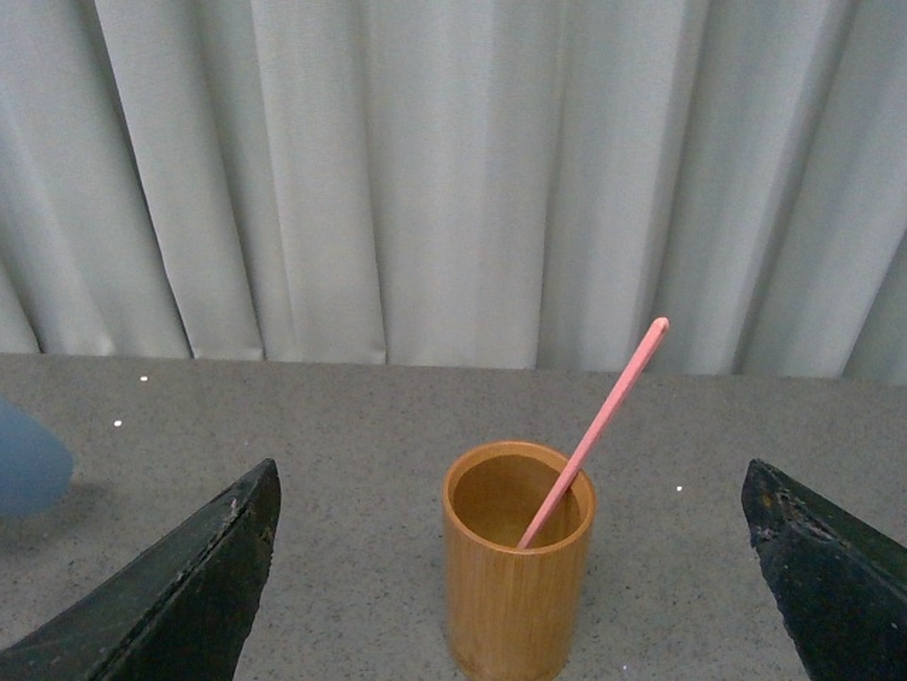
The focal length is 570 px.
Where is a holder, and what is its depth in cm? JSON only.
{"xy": [517, 610], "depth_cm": 29.5}
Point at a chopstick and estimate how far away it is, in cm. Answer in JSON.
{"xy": [594, 426], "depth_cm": 30.4}
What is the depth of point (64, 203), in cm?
55.5
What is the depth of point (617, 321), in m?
0.620
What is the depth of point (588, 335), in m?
0.644
